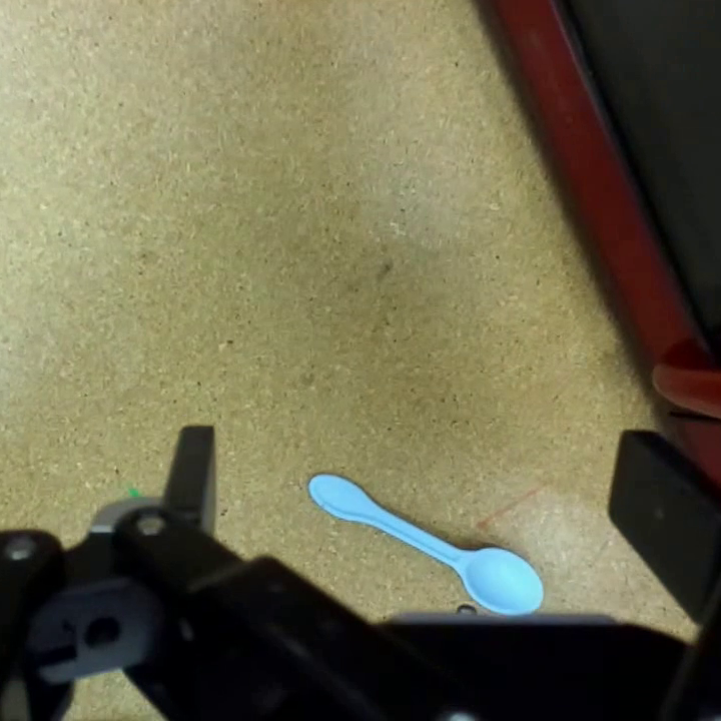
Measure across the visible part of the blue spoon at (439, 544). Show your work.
Actual size ≈ 14.4 cm
Edges: (323, 474), (540, 605)
Size in the image = √((540 − 323)² + (605 − 474)²) = 253 px
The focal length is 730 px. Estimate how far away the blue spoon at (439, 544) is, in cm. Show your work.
Depth = focal length × actual size / size in the image = 730 × 14.4 / 253 = 41.5 cm
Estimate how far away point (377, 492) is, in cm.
39.6
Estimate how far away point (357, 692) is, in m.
0.07
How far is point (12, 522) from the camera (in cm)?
35.7
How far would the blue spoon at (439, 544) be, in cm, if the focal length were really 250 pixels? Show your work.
Depth = focal length × actual size / size in the image = 250 × 14.4 / 253 = 14.2 cm
